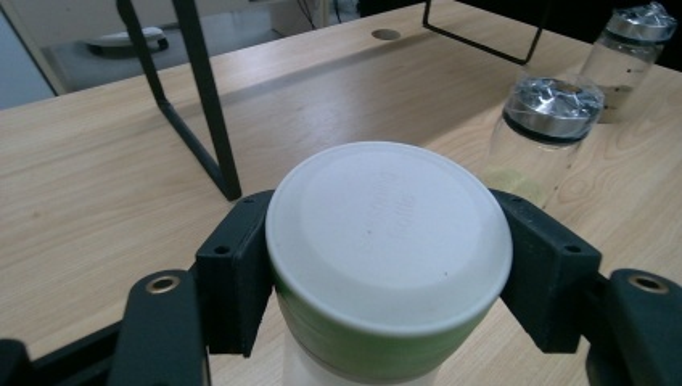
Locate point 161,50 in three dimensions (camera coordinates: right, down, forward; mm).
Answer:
(-1015, -810, 1972)

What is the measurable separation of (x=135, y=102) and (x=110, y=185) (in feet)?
0.58

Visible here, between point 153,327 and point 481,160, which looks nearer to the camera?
point 153,327

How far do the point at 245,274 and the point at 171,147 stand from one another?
390 mm

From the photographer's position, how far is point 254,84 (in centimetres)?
52.4

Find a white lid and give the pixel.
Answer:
(388, 234)

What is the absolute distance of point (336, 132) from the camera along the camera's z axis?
43.5 centimetres

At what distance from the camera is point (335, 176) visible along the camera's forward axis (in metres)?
0.09

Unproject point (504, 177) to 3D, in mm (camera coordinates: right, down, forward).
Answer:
(142, -13, 301)

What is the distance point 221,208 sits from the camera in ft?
1.10

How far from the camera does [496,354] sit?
0.24 meters

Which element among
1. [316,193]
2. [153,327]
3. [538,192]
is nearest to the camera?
[153,327]

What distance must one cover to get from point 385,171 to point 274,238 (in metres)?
0.04

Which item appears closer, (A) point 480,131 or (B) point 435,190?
(B) point 435,190

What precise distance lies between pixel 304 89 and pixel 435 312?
48.5cm

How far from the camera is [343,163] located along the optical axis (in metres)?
0.10

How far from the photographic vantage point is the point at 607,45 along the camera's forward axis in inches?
16.41

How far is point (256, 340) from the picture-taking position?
0.24 meters
